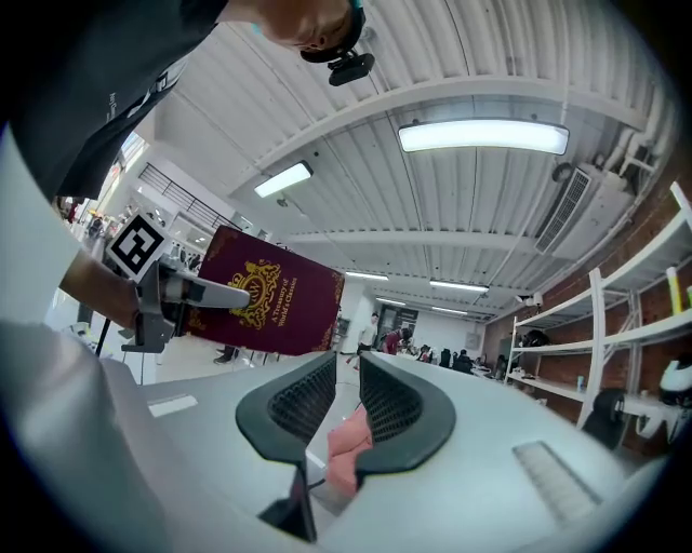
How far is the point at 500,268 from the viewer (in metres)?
2.281

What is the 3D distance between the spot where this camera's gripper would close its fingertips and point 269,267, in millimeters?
176

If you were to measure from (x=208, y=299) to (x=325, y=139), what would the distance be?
204.1cm

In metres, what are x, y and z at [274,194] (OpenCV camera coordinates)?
(-1.398, -1.451, 2.740)

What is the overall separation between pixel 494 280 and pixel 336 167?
4014mm

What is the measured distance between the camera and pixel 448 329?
551.1cm

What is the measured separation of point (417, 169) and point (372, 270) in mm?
3663

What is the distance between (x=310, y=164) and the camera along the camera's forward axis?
1.926 metres

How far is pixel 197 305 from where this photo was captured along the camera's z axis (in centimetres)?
14.8

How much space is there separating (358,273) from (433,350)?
11.991 feet

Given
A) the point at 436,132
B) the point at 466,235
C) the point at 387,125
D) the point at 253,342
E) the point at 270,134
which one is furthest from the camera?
the point at 466,235

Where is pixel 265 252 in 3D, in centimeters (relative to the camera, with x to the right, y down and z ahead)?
(-12.4, -3.0, 22.7)

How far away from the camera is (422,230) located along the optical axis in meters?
2.485

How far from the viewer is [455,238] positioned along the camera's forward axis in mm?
2174

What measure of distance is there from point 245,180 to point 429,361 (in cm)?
668.7

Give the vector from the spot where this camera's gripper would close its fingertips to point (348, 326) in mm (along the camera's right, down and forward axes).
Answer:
(5, 1877, 5496)

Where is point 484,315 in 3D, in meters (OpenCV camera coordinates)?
(4.905, 1.578, 4.784)

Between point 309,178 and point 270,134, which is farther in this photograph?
point 309,178

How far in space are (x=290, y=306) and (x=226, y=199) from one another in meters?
4.173

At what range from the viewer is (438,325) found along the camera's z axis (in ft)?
18.782

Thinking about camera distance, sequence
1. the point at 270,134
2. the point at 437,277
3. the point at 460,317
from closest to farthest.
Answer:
the point at 270,134, the point at 437,277, the point at 460,317

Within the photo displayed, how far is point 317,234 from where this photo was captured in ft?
12.448

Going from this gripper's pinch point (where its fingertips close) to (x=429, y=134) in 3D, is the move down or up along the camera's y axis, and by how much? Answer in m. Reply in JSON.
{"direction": "up", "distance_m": 1.022}

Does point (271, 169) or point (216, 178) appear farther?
point (216, 178)

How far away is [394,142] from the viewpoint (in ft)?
4.406

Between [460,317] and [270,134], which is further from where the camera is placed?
[460,317]

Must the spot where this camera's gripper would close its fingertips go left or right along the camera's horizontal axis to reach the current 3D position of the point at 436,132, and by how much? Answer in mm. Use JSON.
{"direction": "right", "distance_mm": 608}
